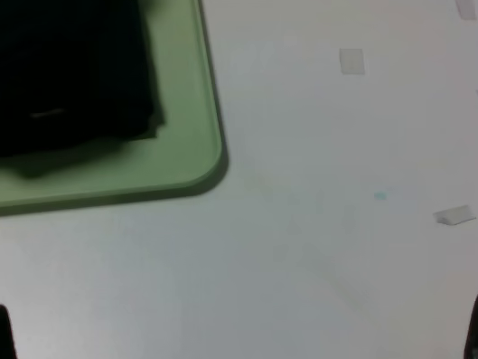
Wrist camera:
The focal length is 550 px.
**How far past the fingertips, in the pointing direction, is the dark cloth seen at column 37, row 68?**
10.4 in

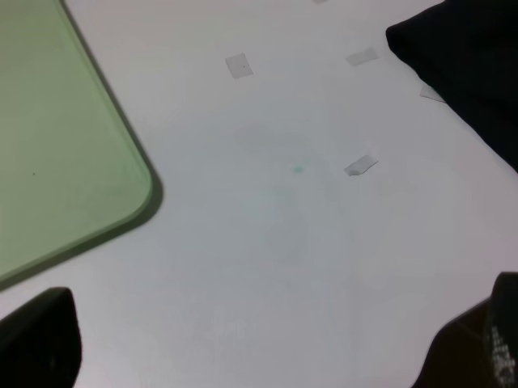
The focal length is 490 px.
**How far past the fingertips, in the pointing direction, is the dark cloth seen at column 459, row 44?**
15.0 in

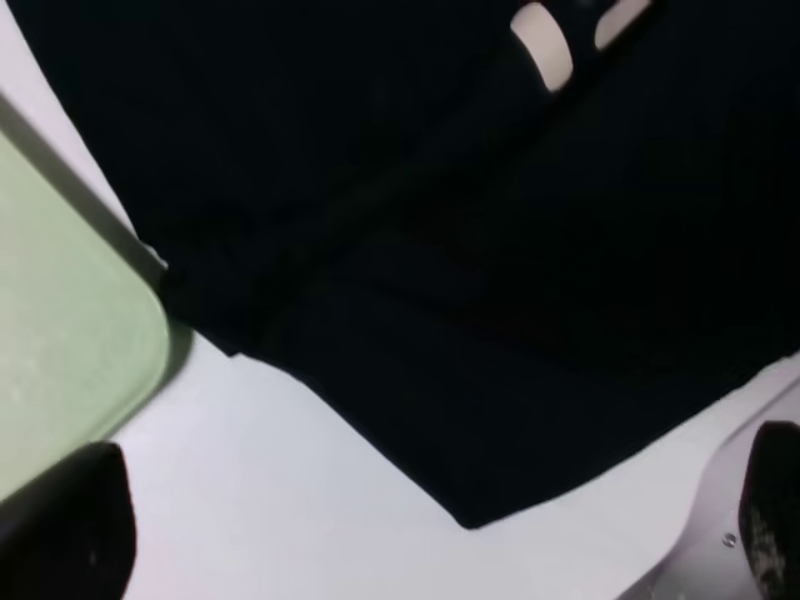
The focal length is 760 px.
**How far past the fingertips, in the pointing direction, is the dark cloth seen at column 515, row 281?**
7.9 in

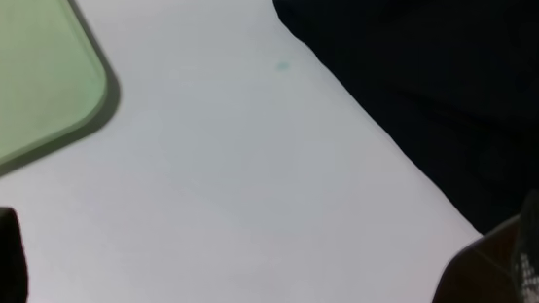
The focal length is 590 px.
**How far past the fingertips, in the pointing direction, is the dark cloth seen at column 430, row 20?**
12.5 in

